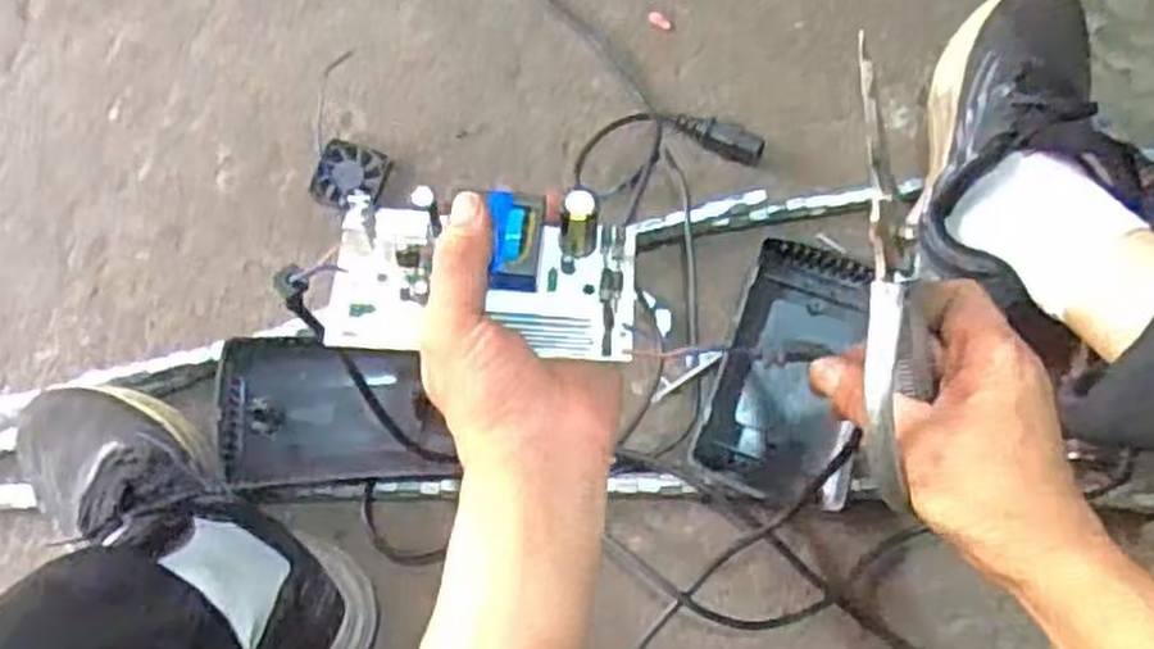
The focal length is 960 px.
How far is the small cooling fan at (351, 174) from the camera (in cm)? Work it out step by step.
Opposite edges: (316, 166), (383, 189)
Actual span ≈ 5.4 cm
Span in the image = √((383 − 316)² + (189 − 166)²) = 71 px
Depth = focal length × actual span / span in the image = 960 × 5.4 / 71 = 73.0 cm
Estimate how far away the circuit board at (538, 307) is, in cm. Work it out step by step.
Opposite edges: (335, 265), (633, 281)
Actual span ≈ 13.4 cm
Span in the image = √((633 − 335)² + (281 − 265)²) = 298 px
Depth = focal length × actual span / span in the image = 960 × 13.4 / 298 = 43.2 cm
